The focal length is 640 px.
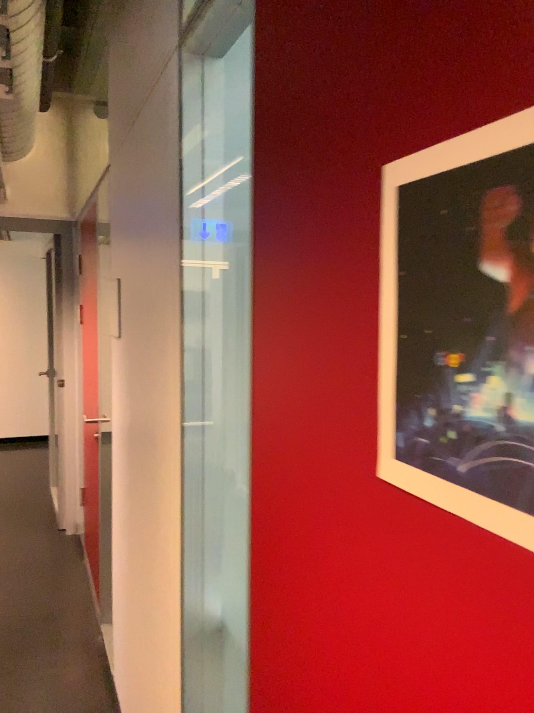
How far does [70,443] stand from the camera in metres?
4.26

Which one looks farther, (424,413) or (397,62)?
(397,62)

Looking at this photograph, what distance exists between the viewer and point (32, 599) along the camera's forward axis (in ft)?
11.6

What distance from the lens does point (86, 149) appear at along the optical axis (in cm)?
420

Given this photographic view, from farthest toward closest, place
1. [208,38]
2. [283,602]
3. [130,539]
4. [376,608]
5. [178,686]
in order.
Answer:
1. [130,539]
2. [178,686]
3. [208,38]
4. [283,602]
5. [376,608]

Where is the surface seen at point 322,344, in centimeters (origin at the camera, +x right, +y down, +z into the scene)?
(6, -1, 70)

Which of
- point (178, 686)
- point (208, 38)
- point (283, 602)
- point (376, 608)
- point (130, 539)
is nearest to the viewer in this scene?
point (376, 608)

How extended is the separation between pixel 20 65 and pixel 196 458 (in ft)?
5.34

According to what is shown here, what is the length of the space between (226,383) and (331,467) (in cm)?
69

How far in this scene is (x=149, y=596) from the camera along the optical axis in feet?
6.33

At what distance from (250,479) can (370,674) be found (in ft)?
1.12

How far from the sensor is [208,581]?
1.36 meters

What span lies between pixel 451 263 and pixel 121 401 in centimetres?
152

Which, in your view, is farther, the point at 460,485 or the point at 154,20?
the point at 154,20

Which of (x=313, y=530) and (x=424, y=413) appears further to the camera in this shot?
(x=313, y=530)

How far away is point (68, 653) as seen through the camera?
2.93 metres

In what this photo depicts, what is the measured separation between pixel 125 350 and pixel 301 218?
3.90 ft

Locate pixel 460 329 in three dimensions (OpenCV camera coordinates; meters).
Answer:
(0.14, -0.02, 0.47)

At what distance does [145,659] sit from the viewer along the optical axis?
6.46ft

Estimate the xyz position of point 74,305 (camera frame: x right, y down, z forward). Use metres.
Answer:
(-1.27, -0.34, 4.20)

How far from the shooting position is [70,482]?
4.29 metres

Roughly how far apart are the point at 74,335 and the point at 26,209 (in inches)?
34.1

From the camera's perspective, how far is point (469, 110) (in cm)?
46
